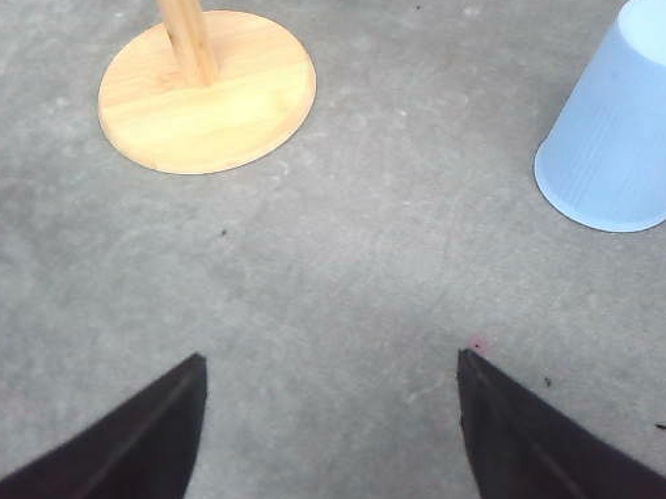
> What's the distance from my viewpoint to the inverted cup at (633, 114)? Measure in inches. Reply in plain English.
Looking through the camera, the inverted cup at (633, 114) is about 11.0 inches away.
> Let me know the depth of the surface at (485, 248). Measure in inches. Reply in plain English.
The surface at (485, 248) is at a depth of 13.3 inches.
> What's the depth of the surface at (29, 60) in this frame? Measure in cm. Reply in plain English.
The distance from the camera to the surface at (29, 60) is 44.4 centimetres.
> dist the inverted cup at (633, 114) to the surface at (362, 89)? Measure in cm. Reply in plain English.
The segment joining the inverted cup at (633, 114) and the surface at (362, 89) has a length of 18.3 centimetres.
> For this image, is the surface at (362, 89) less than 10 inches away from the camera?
No.
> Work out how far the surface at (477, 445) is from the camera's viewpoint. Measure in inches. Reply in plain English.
The estimated depth of the surface at (477, 445) from the camera is 4.4 inches.
